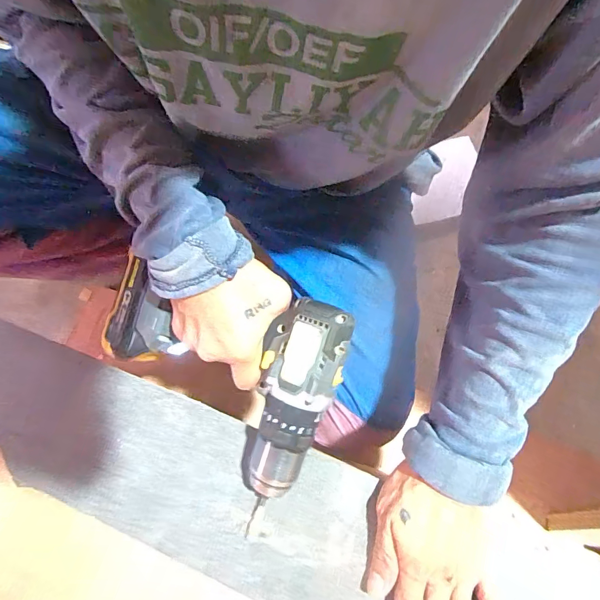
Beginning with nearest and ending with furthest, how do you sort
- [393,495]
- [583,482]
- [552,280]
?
[552,280]
[393,495]
[583,482]

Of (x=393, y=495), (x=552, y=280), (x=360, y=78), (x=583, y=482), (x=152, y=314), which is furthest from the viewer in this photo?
(x=583, y=482)

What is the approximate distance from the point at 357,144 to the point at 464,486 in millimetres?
270

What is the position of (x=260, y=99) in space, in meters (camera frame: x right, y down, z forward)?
(-0.027, -0.135, 0.267)

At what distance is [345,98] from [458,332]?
0.712 feet

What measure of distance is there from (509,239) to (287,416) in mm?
219

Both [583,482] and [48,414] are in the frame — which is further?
[583,482]

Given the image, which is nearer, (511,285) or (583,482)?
(511,285)

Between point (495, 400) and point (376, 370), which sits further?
point (376, 370)

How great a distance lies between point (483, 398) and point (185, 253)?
0.252 meters

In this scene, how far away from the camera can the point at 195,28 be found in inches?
8.49

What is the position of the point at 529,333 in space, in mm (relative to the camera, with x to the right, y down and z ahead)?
(167, 25, 287)

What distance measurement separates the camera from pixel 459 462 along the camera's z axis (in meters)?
0.307

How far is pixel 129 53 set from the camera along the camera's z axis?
256 mm

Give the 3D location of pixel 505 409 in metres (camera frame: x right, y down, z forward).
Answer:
(0.156, 0.083, 0.300)

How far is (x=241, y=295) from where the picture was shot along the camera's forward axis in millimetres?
315

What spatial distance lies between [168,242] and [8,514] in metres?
0.286

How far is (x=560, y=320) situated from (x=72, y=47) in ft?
1.277

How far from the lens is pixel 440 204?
72.6 cm

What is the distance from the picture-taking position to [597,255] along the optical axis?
0.871 feet

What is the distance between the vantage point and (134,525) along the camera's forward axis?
0.332m

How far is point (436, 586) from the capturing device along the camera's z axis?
30.3 centimetres

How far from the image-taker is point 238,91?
0.854 feet
